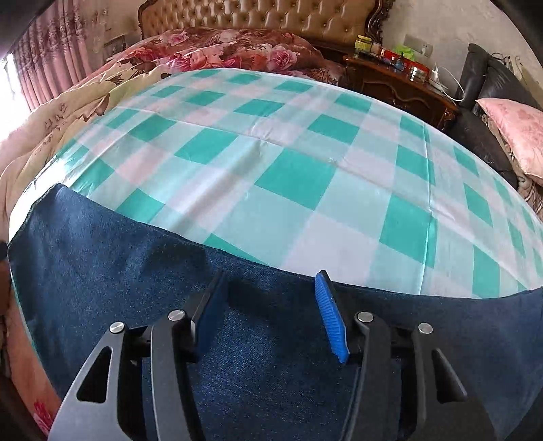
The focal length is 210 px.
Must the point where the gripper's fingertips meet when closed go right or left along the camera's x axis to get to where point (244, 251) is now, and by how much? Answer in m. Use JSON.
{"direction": "left", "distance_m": 0.021}

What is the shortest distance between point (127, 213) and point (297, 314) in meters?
0.173

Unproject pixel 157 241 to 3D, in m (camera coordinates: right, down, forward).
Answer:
(-0.081, 0.012, 0.130)

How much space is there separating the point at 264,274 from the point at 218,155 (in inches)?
5.46

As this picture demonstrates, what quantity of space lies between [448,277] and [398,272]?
5.6 centimetres

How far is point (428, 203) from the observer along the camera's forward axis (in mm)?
172

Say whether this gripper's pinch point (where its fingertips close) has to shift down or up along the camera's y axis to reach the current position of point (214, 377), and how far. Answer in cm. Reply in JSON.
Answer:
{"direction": "down", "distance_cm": 4.7}

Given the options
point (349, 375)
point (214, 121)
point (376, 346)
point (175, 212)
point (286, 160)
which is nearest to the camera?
point (376, 346)

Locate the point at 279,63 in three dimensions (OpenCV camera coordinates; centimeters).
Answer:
(2.2, -63.6, 64.8)

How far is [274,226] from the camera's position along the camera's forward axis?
156 millimetres

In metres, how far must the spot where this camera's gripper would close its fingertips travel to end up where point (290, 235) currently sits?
0.038

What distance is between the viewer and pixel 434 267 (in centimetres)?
13.4

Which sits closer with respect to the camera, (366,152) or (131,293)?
(131,293)

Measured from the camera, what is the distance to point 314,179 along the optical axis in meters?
0.183

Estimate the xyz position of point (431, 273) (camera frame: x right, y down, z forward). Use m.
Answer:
(0.128, 0.040, 0.131)

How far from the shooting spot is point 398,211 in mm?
165

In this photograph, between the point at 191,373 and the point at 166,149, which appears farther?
the point at 166,149

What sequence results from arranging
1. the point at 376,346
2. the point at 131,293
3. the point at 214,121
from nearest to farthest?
the point at 376,346 → the point at 131,293 → the point at 214,121

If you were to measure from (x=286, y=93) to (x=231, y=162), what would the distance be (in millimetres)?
198

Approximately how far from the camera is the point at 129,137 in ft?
0.761

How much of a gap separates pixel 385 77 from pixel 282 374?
1.000 metres

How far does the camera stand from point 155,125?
0.805 ft

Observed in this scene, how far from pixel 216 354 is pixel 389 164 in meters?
0.238

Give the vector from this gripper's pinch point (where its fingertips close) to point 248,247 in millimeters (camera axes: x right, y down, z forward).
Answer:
(-19, -21, 17)

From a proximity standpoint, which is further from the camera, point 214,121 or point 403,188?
point 214,121

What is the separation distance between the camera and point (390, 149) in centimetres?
21.9

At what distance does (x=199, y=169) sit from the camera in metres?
0.191
